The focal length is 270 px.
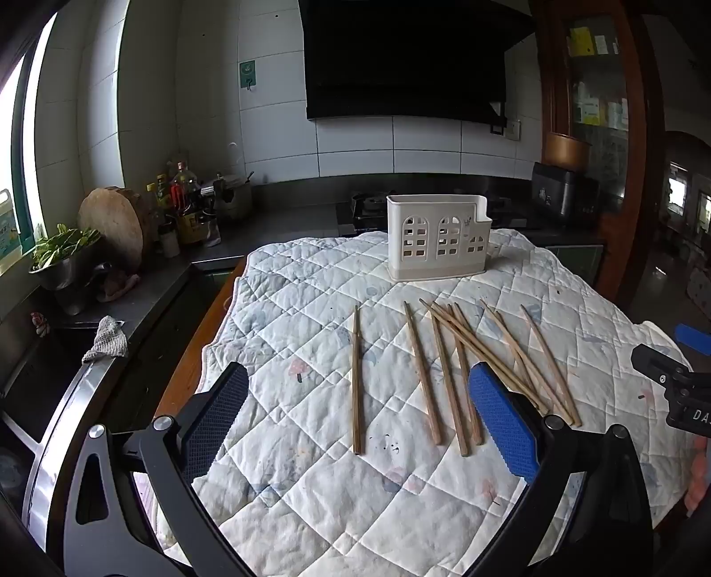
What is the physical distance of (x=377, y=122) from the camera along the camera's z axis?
1033 mm

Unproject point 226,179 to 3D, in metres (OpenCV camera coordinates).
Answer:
(-0.502, -0.409, 0.897)

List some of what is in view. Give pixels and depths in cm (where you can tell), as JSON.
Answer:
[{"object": "white quilted cloth", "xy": [311, 488], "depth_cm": 18.7}, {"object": "cream utensil holder", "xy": [438, 238], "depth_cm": 45.4}, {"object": "round wooden board", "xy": [116, 222]}, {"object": "dark counter", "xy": [276, 231], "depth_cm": 86.8}]

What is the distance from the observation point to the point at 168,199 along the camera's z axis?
757mm

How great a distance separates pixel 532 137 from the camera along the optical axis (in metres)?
1.084

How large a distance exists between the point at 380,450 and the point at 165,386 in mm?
547

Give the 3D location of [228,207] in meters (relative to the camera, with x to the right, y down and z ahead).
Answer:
(-0.496, -0.308, 0.931)

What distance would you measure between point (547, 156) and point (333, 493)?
131.6 centimetres

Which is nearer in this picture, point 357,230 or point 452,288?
point 452,288

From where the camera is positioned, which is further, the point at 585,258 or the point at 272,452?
the point at 585,258

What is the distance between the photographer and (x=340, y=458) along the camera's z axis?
216mm

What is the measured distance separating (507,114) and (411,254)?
3.884 feet

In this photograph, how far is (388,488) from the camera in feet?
0.611

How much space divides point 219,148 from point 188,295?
741 millimetres

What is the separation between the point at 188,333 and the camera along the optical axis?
2.124 ft

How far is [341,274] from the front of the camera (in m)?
0.525

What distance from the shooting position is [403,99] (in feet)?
3.043

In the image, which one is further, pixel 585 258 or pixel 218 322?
pixel 585 258
